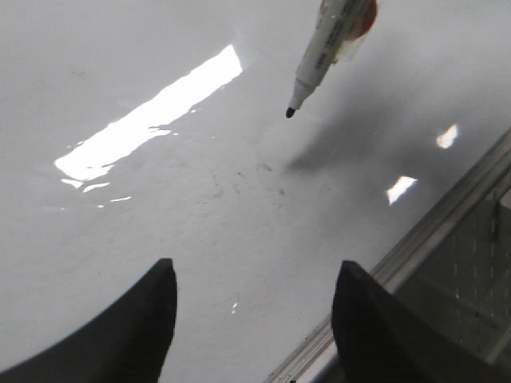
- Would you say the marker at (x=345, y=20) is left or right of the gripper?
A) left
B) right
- B
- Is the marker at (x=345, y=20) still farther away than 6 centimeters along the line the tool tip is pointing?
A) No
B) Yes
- B
